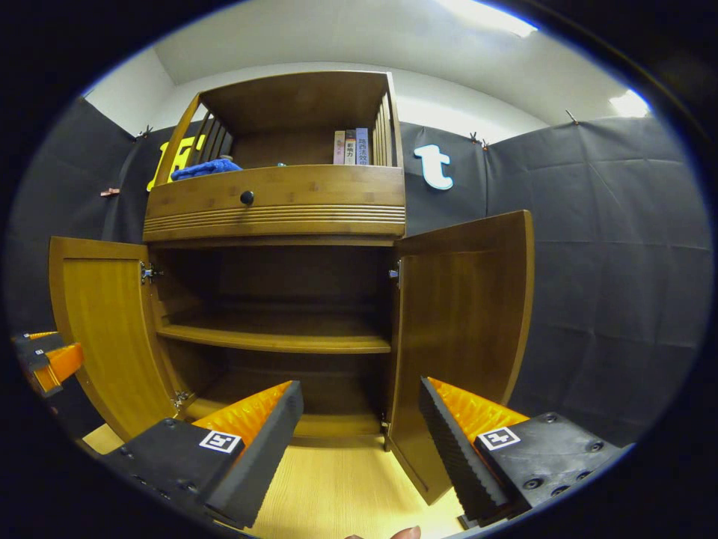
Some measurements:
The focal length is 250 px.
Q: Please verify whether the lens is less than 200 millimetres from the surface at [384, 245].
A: No.
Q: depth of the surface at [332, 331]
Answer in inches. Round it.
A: 22 inches.
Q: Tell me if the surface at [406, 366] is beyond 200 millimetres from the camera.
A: Yes.
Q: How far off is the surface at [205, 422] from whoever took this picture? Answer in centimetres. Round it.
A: 7 centimetres.
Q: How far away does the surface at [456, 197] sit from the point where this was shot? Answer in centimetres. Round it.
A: 109 centimetres.
